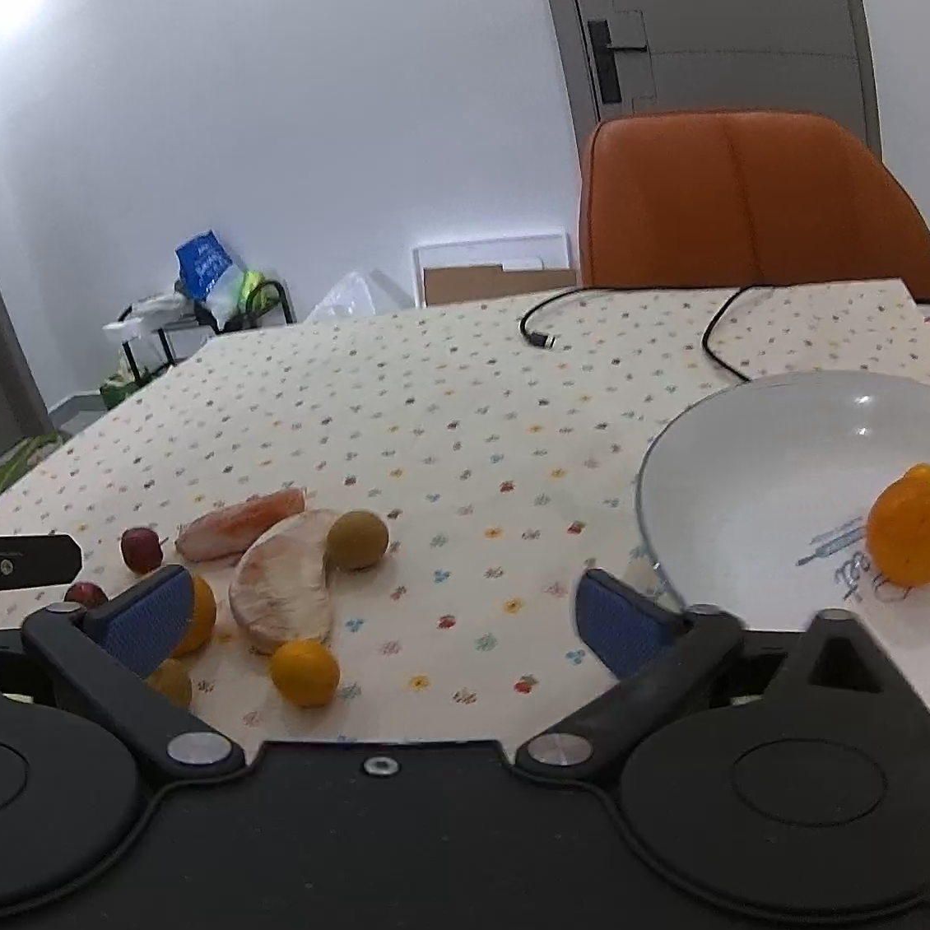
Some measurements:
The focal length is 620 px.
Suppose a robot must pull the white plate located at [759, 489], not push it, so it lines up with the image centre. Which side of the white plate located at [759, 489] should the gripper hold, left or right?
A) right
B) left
B
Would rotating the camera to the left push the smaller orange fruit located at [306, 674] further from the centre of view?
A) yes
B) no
B
